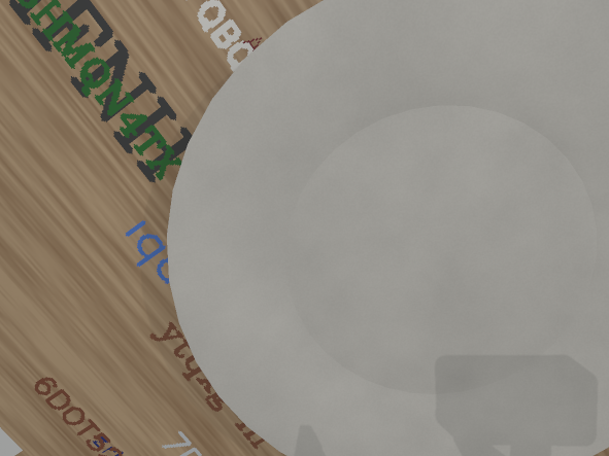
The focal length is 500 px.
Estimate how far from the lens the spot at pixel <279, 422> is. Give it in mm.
233 mm
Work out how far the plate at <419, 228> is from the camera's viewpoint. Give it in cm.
21.3 cm
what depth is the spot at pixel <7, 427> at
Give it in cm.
25.9 cm
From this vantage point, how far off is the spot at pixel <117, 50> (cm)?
20.2 cm
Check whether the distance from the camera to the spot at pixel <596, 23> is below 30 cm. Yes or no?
yes
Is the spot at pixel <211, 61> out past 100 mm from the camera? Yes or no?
yes
